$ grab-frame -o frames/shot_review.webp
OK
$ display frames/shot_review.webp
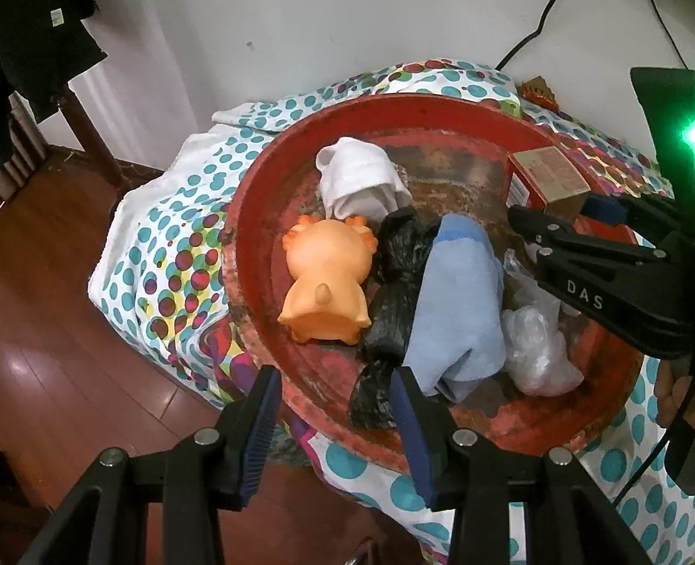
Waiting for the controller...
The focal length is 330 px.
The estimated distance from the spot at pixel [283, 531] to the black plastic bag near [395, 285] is 718 mm.
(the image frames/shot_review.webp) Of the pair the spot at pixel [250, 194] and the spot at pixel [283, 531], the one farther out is the spot at pixel [283, 531].
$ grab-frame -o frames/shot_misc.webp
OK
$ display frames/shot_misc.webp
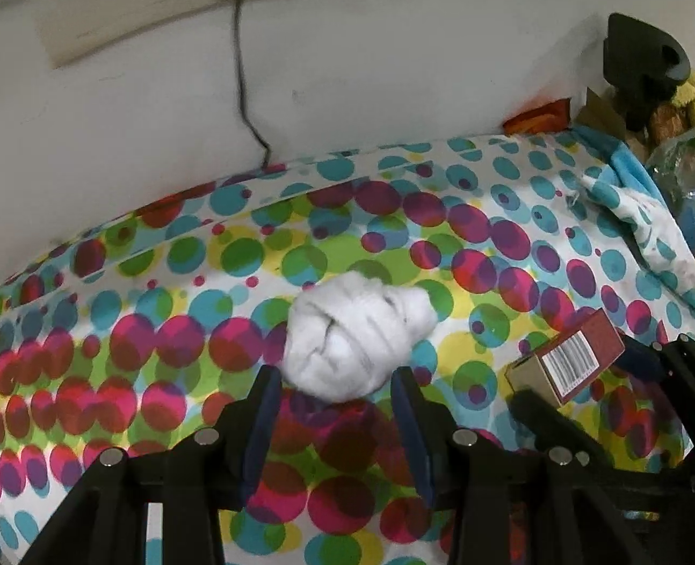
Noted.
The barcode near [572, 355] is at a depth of 124 mm.
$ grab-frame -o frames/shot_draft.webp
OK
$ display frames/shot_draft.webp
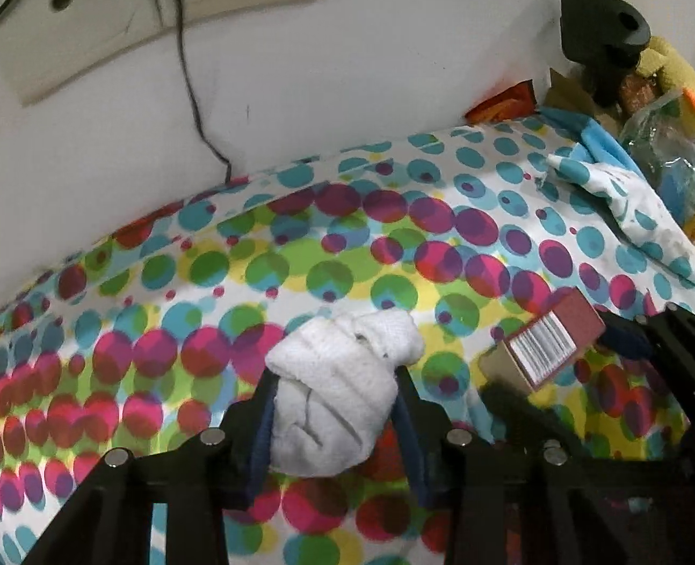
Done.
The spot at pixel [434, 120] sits 240 mm from the camera.
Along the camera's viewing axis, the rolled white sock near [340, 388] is 100 mm out.
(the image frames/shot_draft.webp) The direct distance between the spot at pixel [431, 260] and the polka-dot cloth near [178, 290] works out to 142 mm.
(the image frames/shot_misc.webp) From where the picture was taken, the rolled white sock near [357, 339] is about 122 mm away.
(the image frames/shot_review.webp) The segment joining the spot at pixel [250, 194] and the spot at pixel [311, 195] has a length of 57 mm.
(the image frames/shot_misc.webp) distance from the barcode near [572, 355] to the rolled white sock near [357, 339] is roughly 101 mm
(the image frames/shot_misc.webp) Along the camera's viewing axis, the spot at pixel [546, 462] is 63 mm out.
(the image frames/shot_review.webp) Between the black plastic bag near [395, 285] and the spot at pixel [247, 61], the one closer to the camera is the black plastic bag near [395, 285].
